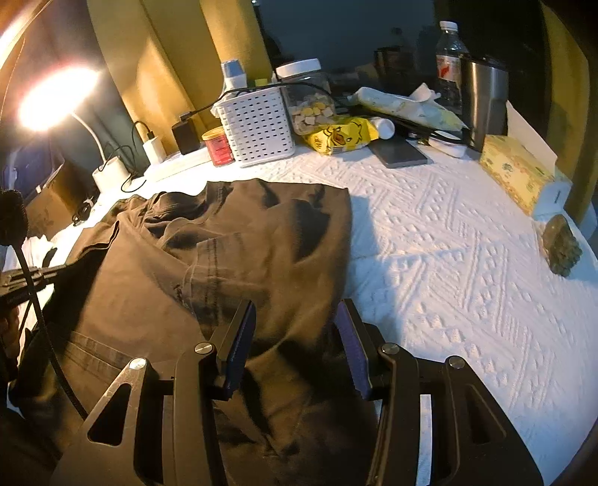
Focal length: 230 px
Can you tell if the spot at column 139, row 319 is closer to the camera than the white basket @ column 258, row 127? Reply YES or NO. YES
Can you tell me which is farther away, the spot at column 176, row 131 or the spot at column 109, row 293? the spot at column 176, row 131
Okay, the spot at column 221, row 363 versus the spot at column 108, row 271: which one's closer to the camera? the spot at column 221, row 363
